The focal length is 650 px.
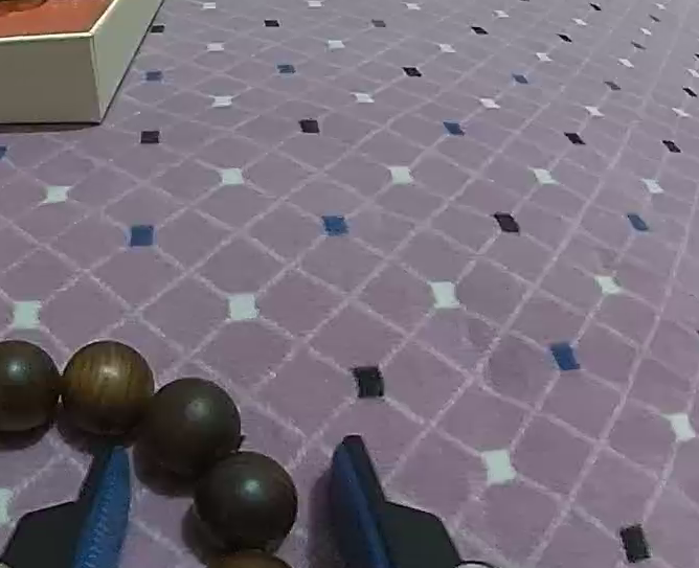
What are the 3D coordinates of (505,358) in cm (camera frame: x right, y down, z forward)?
(3.9, 1.8, 15.7)

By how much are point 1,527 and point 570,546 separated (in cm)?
11.6

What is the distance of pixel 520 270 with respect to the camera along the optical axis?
0.18m

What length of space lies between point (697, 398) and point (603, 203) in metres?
0.08

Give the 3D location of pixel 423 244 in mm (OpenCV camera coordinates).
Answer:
(21, -11, 182)

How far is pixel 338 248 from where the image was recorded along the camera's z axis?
17.5 centimetres

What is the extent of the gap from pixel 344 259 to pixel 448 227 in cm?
3.6

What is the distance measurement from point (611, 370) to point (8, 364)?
0.14m

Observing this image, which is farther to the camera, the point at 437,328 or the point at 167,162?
the point at 167,162

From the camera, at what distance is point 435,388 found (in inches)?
5.80

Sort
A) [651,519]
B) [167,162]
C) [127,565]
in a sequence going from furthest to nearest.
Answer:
[167,162]
[651,519]
[127,565]

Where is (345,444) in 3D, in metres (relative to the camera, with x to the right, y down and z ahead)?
(0.000, 0.030, 0.118)

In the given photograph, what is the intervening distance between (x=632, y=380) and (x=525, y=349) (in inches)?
1.22

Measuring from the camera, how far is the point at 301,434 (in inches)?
5.29

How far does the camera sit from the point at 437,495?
0.420 ft

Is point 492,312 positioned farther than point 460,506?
Yes

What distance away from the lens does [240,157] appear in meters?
0.20

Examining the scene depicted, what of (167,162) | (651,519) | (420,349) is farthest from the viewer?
(167,162)

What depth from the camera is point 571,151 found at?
23.3 centimetres

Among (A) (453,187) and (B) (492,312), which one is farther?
(A) (453,187)

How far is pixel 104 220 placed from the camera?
172 mm

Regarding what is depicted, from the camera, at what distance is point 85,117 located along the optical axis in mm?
205

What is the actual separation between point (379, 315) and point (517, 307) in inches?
1.53
